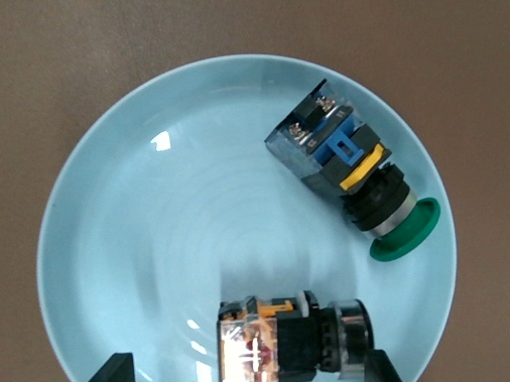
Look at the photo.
> What's the horizontal offset of the orange switch at <278, 344> from the tool tip in this view? (in centimetres) Return JSON. Count right as positive.
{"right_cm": 1.1}
> The blue plate at <132, 238>: how do the jaws need to move on all three axes to get there? (in centimetres) Return JSON. Count right and down and forward as positive.
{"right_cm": -5.6, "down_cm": -4.9, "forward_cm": 1.9}
> My hand camera: how far up or down to the orange switch at <278, 344> from my aim? (in centimetres) Return JSON. Use signs: + is down.
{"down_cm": -0.8}
